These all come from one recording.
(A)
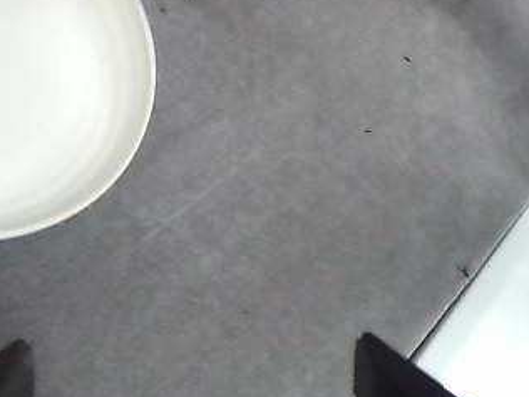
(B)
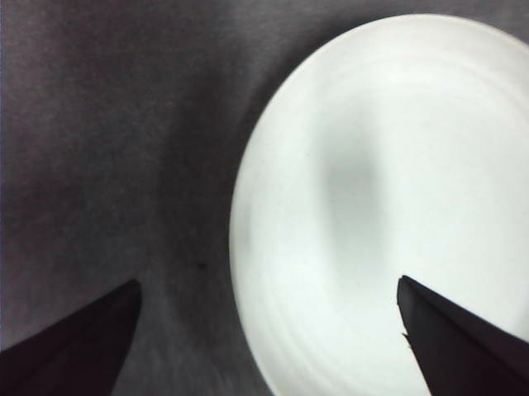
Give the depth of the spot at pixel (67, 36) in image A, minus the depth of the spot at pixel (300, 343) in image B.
260 mm
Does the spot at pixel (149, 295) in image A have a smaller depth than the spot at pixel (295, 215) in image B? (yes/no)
no
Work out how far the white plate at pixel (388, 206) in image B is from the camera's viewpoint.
about 193 mm
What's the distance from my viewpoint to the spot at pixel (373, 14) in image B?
about 202 mm
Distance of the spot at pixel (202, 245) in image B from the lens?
about 173 mm
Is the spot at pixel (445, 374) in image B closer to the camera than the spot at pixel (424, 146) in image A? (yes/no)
yes
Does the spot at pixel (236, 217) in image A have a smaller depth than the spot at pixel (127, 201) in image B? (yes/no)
no
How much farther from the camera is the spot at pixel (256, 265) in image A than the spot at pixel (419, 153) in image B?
227 mm
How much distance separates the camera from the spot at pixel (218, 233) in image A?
about 425 mm
